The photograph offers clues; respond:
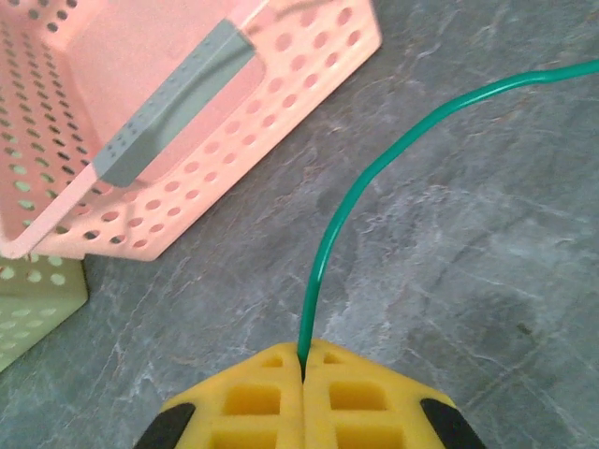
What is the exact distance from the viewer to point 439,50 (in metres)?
0.18

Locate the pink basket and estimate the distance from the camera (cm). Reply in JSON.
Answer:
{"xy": [140, 140], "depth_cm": 14.2}

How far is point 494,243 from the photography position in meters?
0.15

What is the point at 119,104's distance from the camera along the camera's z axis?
0.29 meters

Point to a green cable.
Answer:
(370, 174)

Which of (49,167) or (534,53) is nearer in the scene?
(534,53)

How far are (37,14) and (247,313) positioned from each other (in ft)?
1.11

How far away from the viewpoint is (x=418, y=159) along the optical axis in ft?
0.58

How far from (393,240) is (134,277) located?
17.1 cm

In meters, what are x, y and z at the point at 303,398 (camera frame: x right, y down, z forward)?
(0.000, 0.032, 0.065)

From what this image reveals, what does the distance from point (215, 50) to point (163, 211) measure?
3.88 inches

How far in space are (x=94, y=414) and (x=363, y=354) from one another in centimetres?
18.1

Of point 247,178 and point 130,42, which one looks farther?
point 130,42

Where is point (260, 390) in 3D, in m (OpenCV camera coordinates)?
(-0.008, 0.033, 0.072)

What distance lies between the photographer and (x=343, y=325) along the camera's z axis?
17.3cm

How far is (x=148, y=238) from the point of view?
21.1 centimetres

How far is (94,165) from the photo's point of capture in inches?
5.80

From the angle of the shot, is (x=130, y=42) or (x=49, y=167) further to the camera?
(x=130, y=42)

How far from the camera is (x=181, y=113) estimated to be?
0.468ft
